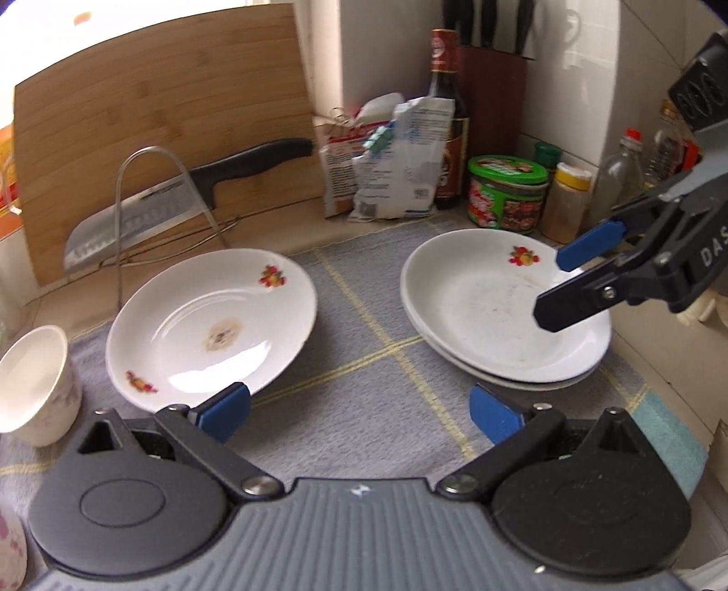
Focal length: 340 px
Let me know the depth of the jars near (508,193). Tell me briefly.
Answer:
35.2 cm.
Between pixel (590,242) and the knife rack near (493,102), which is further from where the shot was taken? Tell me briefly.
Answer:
The knife rack near (493,102) is further away.
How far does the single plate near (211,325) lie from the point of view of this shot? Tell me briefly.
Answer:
Estimated at 27.4 cm.
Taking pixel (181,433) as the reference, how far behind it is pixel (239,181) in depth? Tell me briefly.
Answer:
That's about 23.8 cm.
